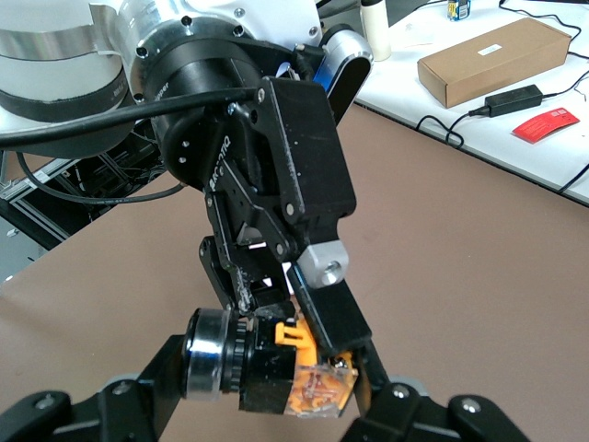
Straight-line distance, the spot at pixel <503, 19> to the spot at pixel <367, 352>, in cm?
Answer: ~127.5 centimeters
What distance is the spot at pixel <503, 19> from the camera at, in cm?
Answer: I'd say 105.6 centimeters.
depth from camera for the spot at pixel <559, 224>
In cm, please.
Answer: Its depth is about 59.7 centimeters.
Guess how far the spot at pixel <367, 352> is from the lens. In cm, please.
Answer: About 13.9 centimeters from the camera.
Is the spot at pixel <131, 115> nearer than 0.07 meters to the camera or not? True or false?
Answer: false
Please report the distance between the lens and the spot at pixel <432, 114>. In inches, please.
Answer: The spot at pixel <432, 114> sits about 34.8 inches away.
